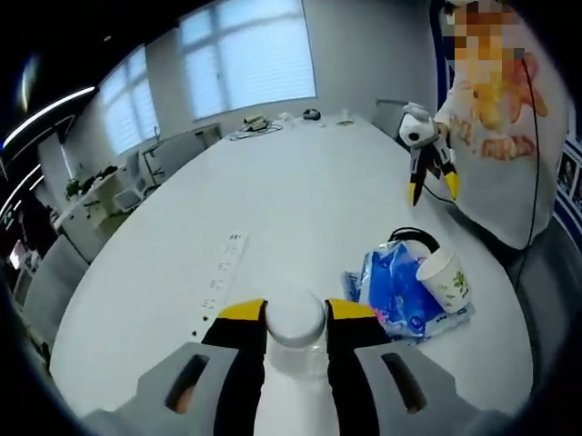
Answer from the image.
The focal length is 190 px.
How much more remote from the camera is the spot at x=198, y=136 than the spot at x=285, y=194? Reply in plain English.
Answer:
The additional distance from the camera to the spot at x=198, y=136, beyond the spot at x=285, y=194, is 49.6in.
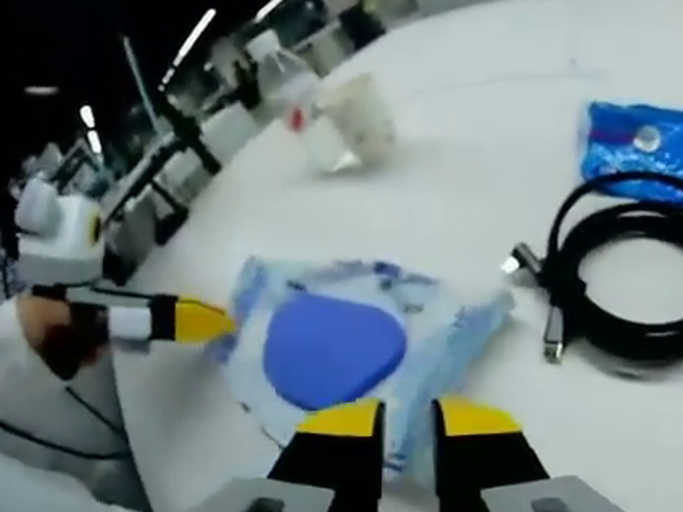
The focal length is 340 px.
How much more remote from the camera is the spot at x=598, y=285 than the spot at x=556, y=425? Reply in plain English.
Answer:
The additional distance from the camera to the spot at x=598, y=285, beyond the spot at x=556, y=425, is 1.0in.
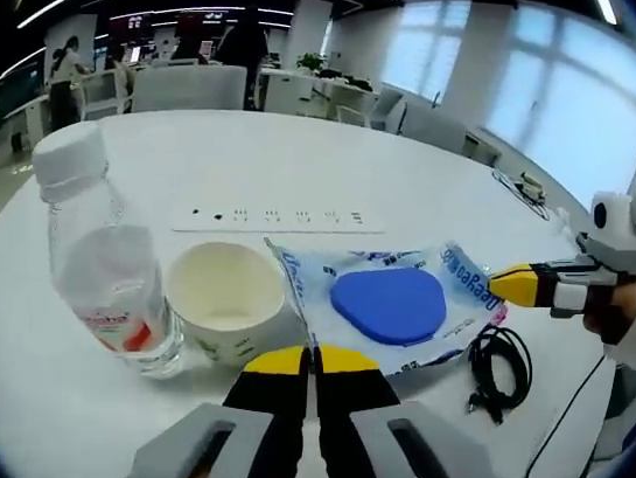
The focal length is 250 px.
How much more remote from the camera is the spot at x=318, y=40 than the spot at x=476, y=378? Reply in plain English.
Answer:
The additional distance from the camera to the spot at x=318, y=40, beyond the spot at x=476, y=378, is 162.6in.
